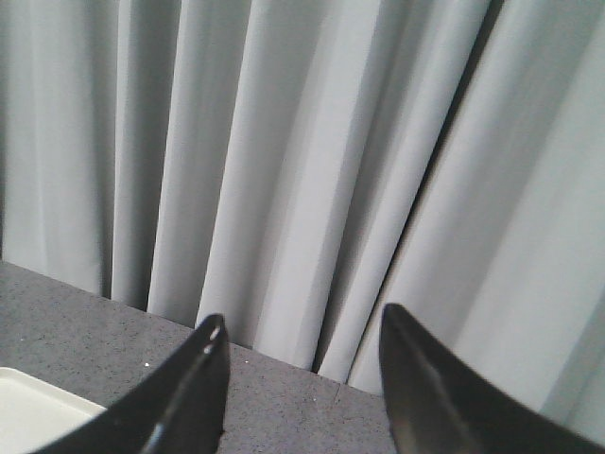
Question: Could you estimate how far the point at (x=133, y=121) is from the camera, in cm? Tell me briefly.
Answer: Approximately 64.1 centimeters.

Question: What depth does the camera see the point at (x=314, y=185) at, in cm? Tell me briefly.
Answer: Depth: 59.6 centimeters.

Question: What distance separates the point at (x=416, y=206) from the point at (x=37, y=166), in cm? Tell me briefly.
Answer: Straight line: 55.0 centimeters.

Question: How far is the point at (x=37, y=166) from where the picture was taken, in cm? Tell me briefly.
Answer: The point at (x=37, y=166) sits about 69.6 centimeters away.

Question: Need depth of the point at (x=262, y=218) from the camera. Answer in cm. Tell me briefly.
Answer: About 65.7 centimeters.

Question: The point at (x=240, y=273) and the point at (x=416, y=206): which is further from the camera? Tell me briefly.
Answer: The point at (x=240, y=273) lies farther out.

